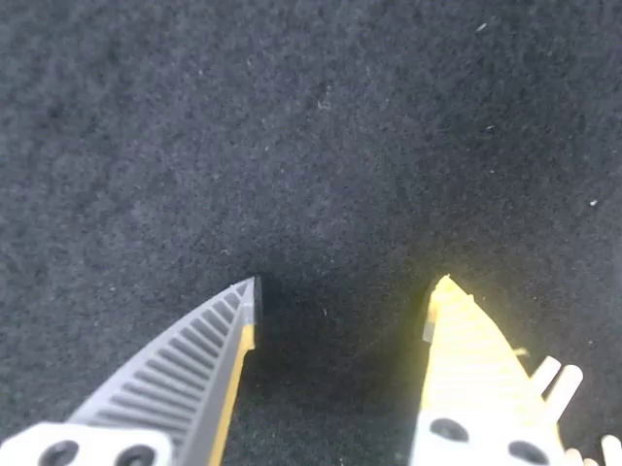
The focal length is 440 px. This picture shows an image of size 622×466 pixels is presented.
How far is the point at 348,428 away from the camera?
0.479 ft

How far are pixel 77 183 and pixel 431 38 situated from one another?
0.323 feet

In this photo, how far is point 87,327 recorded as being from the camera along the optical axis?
0.400 feet

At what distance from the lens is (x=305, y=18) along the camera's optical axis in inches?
4.32

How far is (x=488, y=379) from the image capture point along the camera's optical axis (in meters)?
0.088

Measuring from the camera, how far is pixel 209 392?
0.270ft

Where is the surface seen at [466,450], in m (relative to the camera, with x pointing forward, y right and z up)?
(0.069, 0.026, -0.035)

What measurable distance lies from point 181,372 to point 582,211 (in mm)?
130

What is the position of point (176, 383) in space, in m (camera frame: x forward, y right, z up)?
(0.083, -0.023, -0.029)

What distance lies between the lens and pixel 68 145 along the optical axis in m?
0.109

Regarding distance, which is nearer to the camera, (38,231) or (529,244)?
(38,231)

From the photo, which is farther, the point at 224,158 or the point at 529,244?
the point at 529,244

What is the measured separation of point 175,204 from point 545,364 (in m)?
0.139

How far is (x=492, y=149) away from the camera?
13.0 cm

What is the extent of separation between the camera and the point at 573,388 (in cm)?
15.8

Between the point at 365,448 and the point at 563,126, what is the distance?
119 mm

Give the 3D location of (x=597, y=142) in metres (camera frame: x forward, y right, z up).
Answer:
(0.135, 0.091, 0.026)

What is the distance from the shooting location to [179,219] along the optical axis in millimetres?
118

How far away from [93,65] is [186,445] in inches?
3.41
